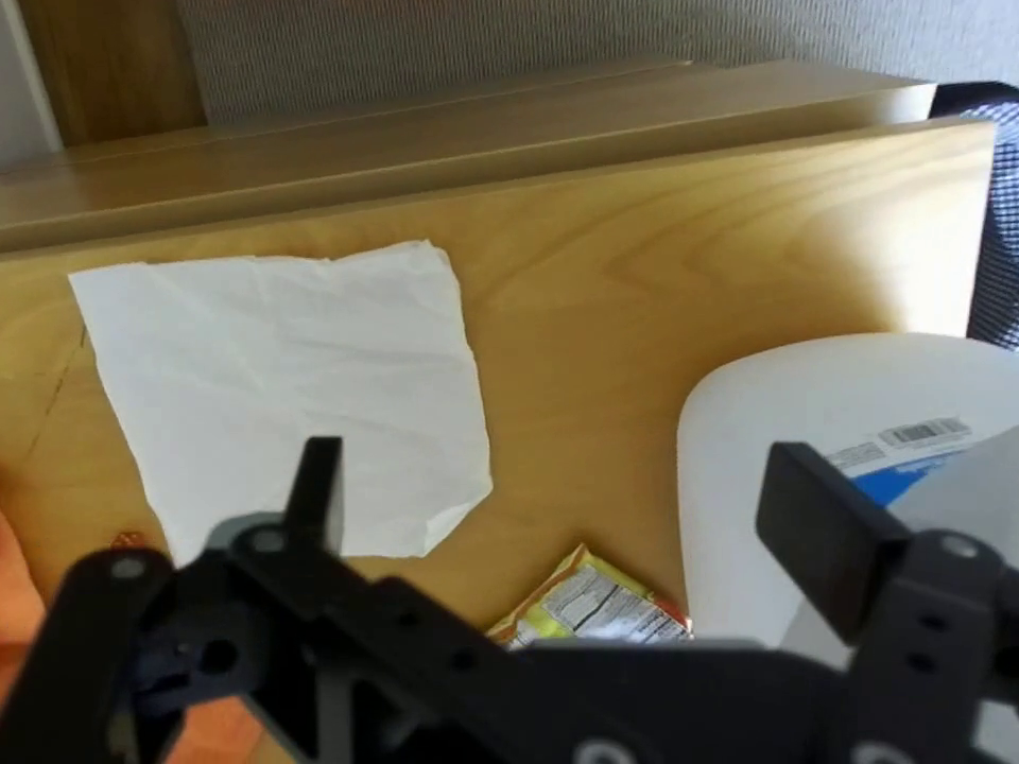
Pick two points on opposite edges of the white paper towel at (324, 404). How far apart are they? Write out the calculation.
Physical span ≈ 20.8 cm
Endpoints: (119, 421), (479, 393)
Span in pixels = √((479 - 119)² + (421 - 393)²) = 361 px
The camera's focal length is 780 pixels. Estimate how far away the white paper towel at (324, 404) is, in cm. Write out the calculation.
Distance from the camera = focal length × physical span / span in pixels = 780 × 20.8 / 361 = 44.9 cm
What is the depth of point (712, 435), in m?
0.344
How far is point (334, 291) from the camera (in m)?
0.404
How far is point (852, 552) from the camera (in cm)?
12.8
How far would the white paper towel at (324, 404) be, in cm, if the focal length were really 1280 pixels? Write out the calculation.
Distance from the camera = focal length × physical span / span in pixels = 1280 × 20.8 / 361 = 73.8 cm
